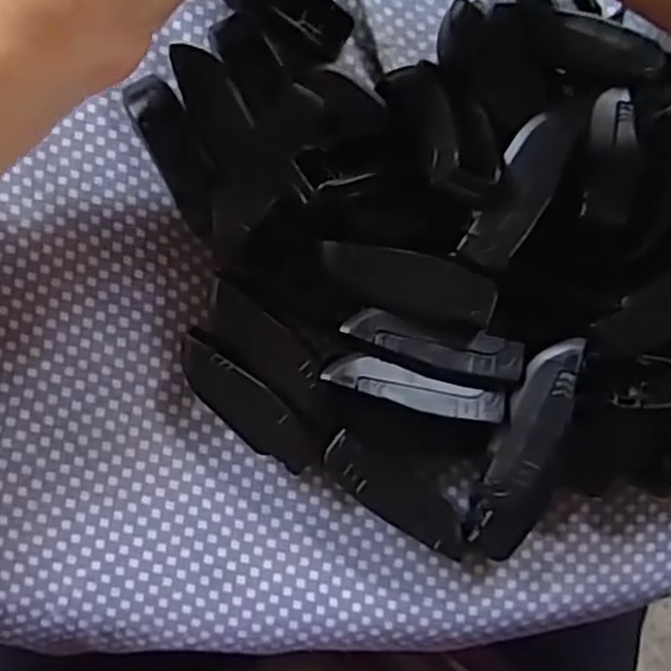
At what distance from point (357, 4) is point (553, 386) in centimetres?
14.5

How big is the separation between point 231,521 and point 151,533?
26 mm

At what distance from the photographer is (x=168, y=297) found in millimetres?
253

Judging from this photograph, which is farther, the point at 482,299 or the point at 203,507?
the point at 203,507

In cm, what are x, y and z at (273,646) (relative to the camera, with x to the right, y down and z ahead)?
(-2.1, 10.1, 25.8)

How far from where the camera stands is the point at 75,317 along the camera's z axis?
0.816 ft

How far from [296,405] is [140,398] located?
0.05 m

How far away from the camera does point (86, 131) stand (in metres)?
0.25

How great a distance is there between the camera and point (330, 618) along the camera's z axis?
26.0 centimetres

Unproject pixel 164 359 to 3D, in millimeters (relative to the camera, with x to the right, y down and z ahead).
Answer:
(-57, 8, 254)

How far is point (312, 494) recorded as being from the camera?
0.856ft

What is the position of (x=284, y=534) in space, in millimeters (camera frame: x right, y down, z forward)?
(-18, 65, 259)

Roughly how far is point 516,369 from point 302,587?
0.10 meters

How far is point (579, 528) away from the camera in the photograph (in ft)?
0.91

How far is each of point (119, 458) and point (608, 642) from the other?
16.90 inches

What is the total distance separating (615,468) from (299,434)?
10.7 centimetres

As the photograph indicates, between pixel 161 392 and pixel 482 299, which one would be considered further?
pixel 161 392

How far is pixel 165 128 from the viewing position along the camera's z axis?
0.793 feet

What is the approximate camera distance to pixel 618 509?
10.95 inches

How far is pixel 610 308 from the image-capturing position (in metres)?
0.25
